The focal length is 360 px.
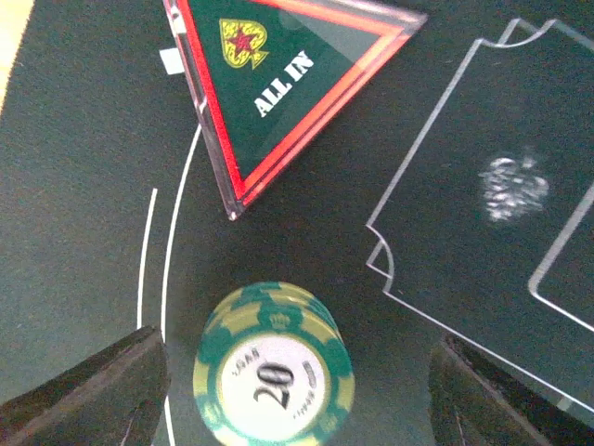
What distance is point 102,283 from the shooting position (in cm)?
10.3

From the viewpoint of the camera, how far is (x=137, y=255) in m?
0.102

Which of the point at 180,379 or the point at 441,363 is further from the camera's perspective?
the point at 180,379

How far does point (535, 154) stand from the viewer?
9.9cm

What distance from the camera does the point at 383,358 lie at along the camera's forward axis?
0.346 feet

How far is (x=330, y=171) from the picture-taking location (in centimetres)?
10.0

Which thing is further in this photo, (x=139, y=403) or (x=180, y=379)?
(x=180, y=379)

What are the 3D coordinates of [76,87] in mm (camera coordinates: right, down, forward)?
(-60, -36, 98)

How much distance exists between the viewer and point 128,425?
7.8 cm

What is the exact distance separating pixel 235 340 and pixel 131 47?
3.19 inches

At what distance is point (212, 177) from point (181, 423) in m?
0.074

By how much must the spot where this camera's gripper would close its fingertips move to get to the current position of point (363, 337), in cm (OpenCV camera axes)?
(1.8, -0.1, 1.0)

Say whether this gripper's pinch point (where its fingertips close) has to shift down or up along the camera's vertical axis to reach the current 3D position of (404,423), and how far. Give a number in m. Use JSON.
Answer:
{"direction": "down", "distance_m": 0.026}

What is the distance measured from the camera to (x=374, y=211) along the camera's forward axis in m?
0.101

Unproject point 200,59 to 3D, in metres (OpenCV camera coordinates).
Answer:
(-0.025, -0.042, 0.093)

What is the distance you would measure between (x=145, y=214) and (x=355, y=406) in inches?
3.26

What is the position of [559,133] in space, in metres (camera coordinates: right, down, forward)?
(0.072, -0.024, 0.099)

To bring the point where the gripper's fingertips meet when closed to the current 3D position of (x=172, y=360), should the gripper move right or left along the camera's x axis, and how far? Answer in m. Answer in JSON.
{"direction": "left", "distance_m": 0.038}

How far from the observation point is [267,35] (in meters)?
0.092

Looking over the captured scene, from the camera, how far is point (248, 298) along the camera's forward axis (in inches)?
3.71

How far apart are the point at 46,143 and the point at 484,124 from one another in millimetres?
120

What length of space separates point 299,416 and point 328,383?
0.44 inches

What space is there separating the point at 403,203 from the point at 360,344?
42 mm

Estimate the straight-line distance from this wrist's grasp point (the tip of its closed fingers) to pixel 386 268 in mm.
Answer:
33
